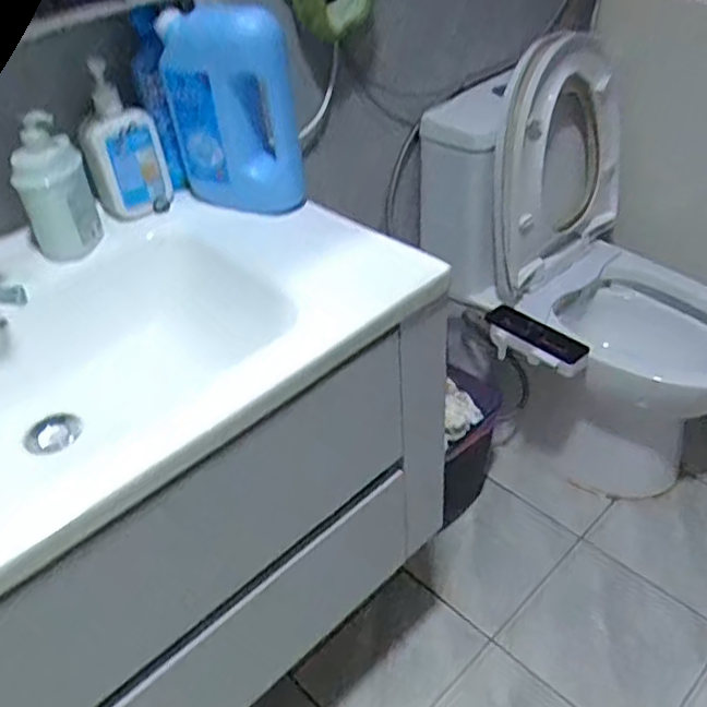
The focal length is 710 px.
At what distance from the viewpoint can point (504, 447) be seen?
159.0cm

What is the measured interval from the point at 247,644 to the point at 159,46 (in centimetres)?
80.6

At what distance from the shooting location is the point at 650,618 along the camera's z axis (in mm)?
1254

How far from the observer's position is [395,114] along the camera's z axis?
1269 millimetres

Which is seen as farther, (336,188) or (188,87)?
(336,188)

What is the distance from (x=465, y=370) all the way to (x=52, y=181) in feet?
2.895

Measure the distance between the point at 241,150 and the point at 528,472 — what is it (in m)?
1.038

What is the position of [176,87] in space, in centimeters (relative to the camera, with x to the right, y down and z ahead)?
(-20.3, -30.4, 81.1)

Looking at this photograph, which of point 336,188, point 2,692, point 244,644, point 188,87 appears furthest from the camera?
point 336,188

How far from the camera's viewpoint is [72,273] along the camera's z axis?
816mm

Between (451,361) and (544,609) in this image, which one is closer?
(544,609)

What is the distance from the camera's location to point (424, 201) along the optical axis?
1350 millimetres

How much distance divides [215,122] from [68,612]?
22.29 inches

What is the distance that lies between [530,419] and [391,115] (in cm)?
69.0

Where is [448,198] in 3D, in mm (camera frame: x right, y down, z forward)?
(179, -291, 1326)

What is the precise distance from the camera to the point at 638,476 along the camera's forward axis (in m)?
1.510

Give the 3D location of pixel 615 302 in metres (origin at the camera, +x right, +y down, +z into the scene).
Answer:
(0.529, -0.102, 1.431)

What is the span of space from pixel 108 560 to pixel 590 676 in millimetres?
846

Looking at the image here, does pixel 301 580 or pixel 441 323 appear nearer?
pixel 441 323

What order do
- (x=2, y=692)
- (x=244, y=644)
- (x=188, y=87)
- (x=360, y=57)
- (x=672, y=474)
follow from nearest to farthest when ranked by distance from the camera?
(x=2, y=692) < (x=188, y=87) < (x=244, y=644) < (x=360, y=57) < (x=672, y=474)

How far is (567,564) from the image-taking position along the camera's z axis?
131.8cm

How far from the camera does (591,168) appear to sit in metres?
1.480

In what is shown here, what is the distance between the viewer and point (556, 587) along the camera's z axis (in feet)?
4.235
